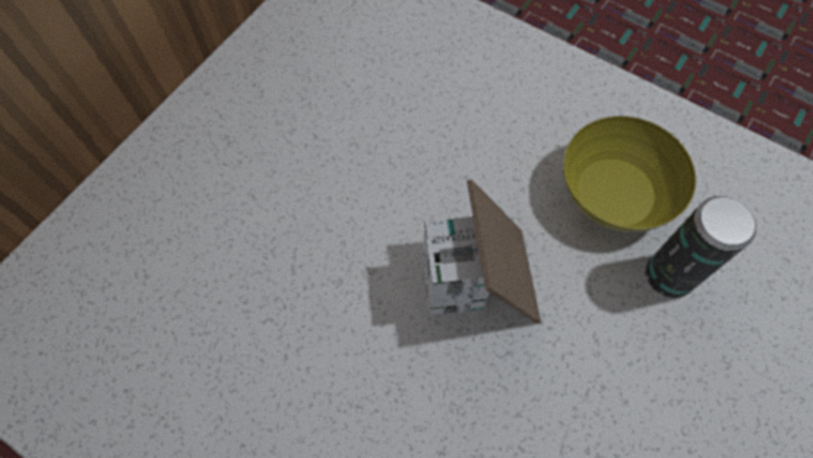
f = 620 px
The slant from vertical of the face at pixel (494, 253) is 29 deg.
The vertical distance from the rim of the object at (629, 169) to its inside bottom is 4.8 centimetres.
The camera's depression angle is 64 deg.
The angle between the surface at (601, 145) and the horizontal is 55 deg.
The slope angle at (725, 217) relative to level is 0 deg.
